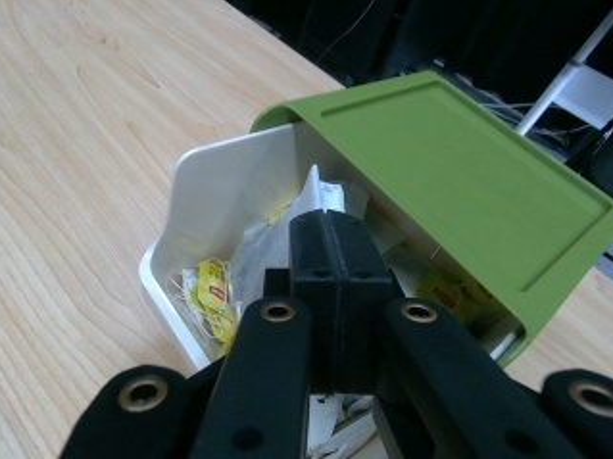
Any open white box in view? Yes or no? Yes.
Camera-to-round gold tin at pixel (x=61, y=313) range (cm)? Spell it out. No round gold tin visible.
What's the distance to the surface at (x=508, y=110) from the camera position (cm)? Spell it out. One hundred ninety-eight centimetres.
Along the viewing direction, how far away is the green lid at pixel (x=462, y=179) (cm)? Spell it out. Twenty centimetres.
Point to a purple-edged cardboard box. Not in this picture.
